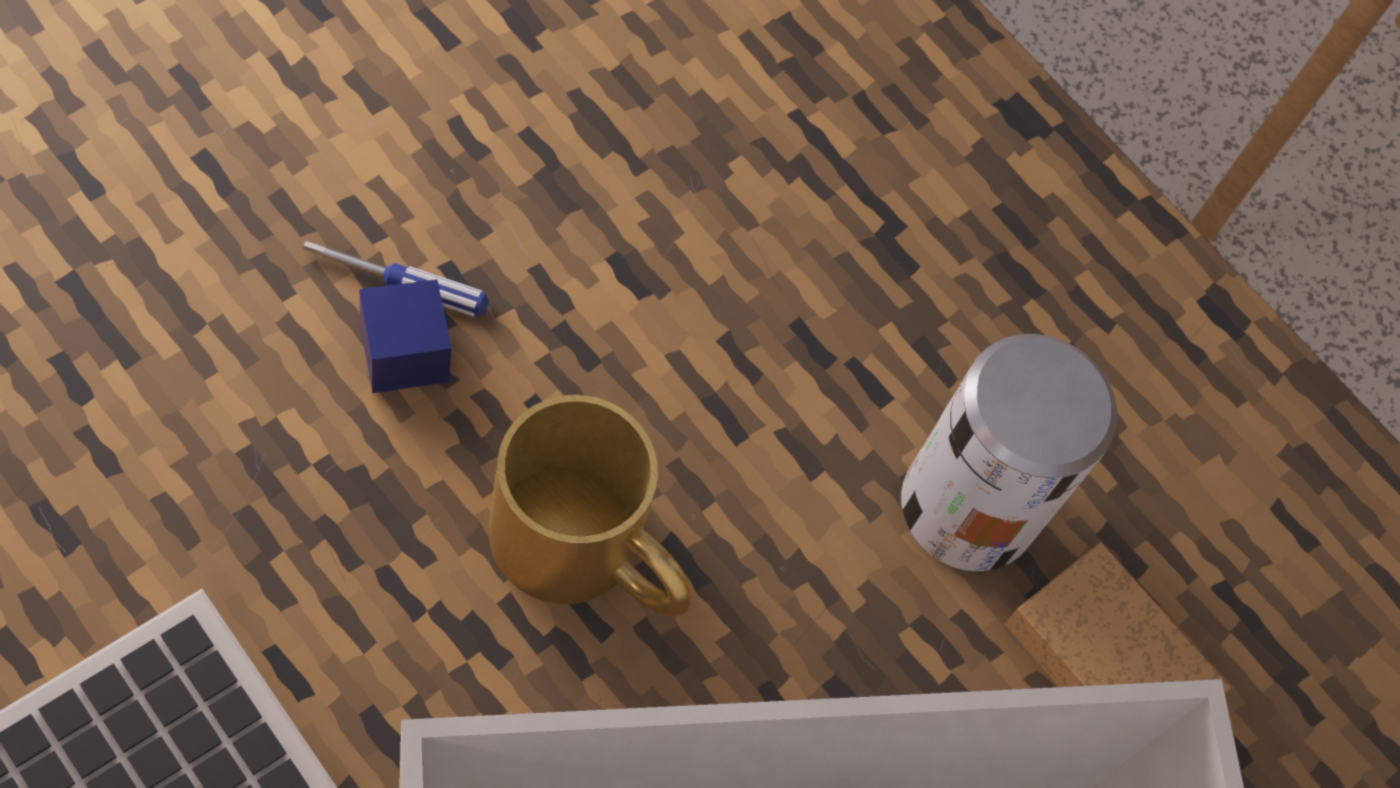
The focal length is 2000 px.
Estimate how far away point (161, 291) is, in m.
0.931
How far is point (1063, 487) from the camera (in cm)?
83.9
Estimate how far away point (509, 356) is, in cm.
94.3
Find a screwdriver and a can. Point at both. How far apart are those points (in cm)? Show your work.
Screwdriver: pixel (404, 274), depth ≈ 93.9 cm
Can: pixel (1008, 451), depth ≈ 82.2 cm
Difference across the image ≈ 27.7 cm
Depth difference = 93.9 - 82.2 = 11.7 cm
Total distance = √(difference across the image² + depth difference²) = √(27.7² + 11.7²) = 30.1 cm
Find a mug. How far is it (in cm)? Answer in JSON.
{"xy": [580, 492], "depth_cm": 91.4}
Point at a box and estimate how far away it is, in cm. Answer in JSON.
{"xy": [1104, 630], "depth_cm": 90.1}
